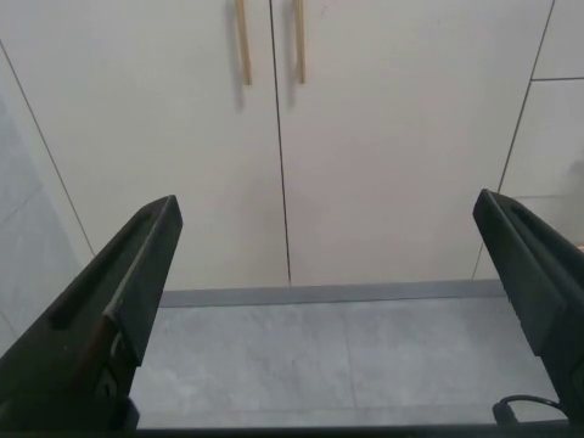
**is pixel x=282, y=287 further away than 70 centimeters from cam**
Yes.

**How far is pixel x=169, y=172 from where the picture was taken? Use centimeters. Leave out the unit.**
74.2

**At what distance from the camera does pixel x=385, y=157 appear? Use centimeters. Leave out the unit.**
73.6

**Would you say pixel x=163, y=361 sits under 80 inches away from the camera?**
Yes.

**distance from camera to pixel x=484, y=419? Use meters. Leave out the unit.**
0.798

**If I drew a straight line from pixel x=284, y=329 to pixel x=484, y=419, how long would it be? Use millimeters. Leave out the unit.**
474

